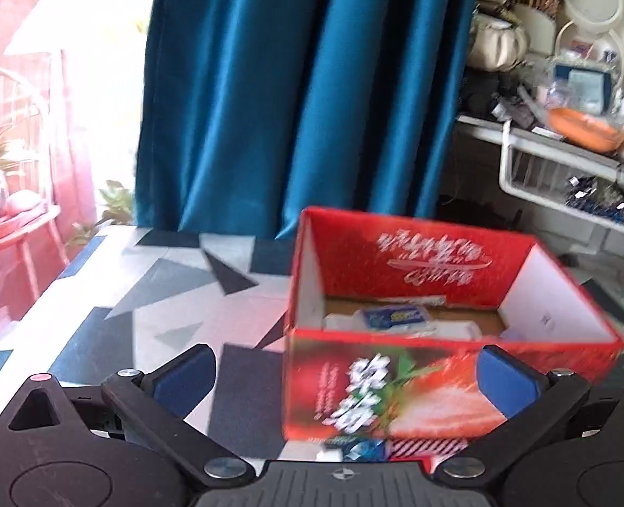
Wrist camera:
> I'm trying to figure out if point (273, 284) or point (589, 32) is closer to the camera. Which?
point (273, 284)
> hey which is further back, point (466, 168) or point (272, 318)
point (466, 168)
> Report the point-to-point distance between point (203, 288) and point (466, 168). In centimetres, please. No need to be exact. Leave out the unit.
86
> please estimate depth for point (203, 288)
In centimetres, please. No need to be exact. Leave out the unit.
52
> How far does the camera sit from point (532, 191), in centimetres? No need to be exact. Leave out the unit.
64
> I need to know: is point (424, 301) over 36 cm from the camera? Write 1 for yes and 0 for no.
1
